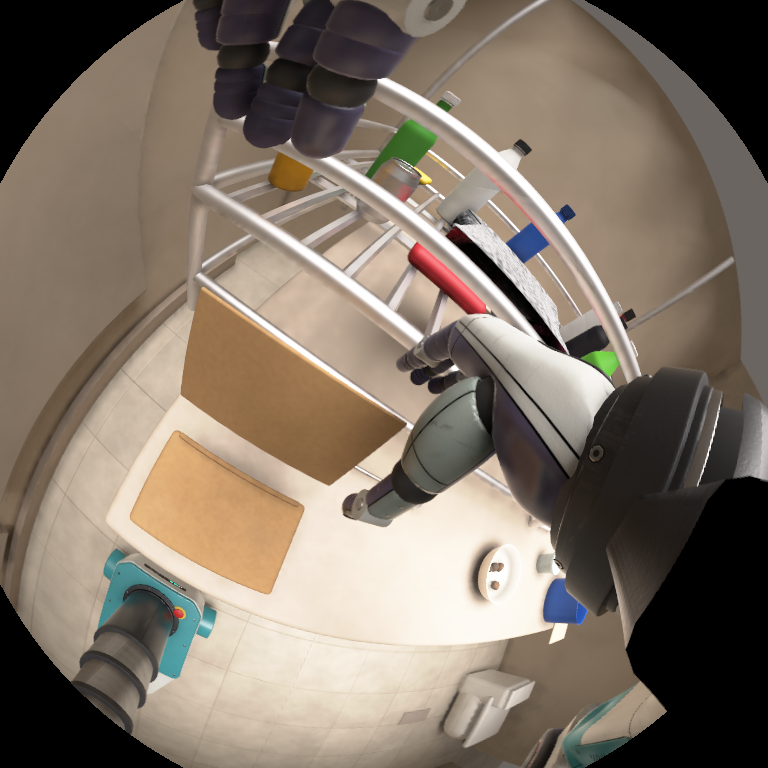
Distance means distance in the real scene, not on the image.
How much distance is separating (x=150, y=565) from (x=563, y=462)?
3.501 feet

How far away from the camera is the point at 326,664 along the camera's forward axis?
658 mm

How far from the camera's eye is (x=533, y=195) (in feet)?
0.410

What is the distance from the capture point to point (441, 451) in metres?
0.084

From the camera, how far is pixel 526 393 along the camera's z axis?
0.062m

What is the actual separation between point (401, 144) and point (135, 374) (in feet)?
4.011

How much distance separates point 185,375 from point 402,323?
20.0 cm

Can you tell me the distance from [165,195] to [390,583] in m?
1.205

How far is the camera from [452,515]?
488 millimetres

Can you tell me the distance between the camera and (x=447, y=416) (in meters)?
0.083

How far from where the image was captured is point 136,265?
1.644 feet

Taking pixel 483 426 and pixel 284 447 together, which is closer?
pixel 483 426

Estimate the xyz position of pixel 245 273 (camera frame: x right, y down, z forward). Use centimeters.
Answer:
(-78.3, -62.5, 124.3)

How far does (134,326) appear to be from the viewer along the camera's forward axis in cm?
73.4

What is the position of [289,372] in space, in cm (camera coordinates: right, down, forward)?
(-5.6, -0.7, 14.7)

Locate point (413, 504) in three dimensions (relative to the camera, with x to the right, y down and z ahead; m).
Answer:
(0.013, 0.052, 0.105)

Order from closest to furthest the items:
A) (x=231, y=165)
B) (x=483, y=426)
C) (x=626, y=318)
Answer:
(x=483, y=426) < (x=626, y=318) < (x=231, y=165)

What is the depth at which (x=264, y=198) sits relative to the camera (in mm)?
1045

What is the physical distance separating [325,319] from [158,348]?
947 millimetres

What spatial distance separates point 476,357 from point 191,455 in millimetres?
256

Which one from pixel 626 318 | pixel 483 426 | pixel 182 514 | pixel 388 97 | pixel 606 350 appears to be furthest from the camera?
pixel 606 350

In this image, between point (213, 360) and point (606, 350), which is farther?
point (606, 350)

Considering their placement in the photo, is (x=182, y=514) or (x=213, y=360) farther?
(x=182, y=514)
